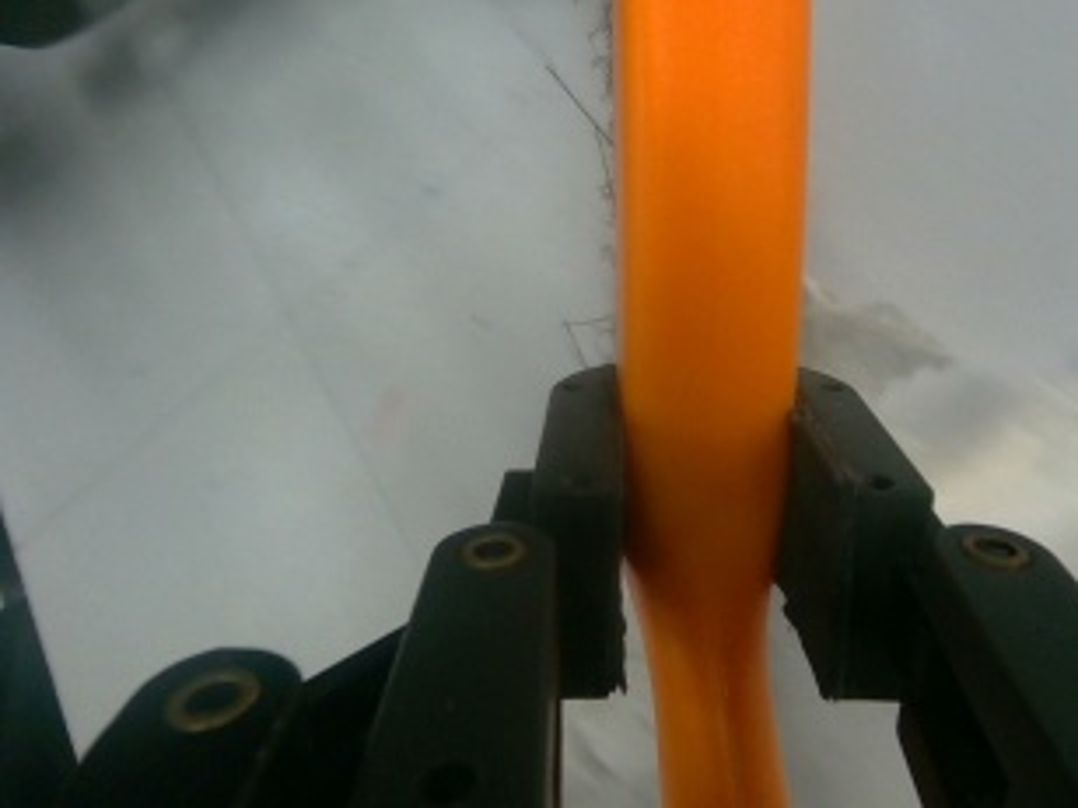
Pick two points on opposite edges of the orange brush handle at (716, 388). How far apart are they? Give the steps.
Physical size ≈ 2.0 cm
Edges: (624, 388), (792, 388)
Size in the image = 792 - 624 = 168 px
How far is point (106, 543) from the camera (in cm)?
20.1
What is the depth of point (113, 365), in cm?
21.2
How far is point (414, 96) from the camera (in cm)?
19.9
